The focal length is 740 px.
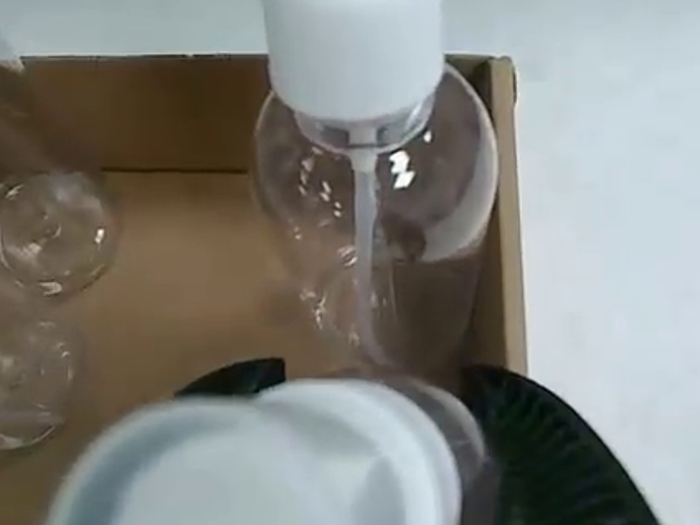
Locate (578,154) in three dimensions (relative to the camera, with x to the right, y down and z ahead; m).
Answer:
(0.069, -0.032, 0.221)

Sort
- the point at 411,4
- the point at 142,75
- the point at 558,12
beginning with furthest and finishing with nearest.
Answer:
1. the point at 558,12
2. the point at 142,75
3. the point at 411,4

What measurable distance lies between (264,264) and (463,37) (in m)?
0.099

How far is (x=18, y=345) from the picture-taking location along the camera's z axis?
203 mm

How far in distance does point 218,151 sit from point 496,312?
0.101 m

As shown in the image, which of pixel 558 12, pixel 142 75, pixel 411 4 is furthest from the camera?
pixel 558 12

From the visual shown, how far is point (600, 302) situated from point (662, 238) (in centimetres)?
2.8

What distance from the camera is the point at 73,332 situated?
20.4cm

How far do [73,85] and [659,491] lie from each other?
17.8 cm

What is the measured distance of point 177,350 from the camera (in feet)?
0.660

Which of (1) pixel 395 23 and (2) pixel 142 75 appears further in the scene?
(2) pixel 142 75

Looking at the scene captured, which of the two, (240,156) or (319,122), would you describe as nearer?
(319,122)

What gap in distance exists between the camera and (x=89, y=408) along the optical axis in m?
0.196

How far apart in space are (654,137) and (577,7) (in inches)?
2.06

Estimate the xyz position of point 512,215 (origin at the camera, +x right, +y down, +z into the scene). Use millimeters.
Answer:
(33, -10, 151)

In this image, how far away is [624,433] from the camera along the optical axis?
189 millimetres

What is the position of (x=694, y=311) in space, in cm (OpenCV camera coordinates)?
(9.4, 1.3, 20.1)

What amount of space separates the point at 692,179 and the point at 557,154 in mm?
40

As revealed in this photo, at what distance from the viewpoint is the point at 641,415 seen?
19.1 cm

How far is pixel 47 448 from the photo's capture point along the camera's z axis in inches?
7.59

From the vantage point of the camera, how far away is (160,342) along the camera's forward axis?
0.664 feet

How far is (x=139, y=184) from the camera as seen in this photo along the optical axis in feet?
0.725

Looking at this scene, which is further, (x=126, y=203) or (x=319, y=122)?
(x=126, y=203)
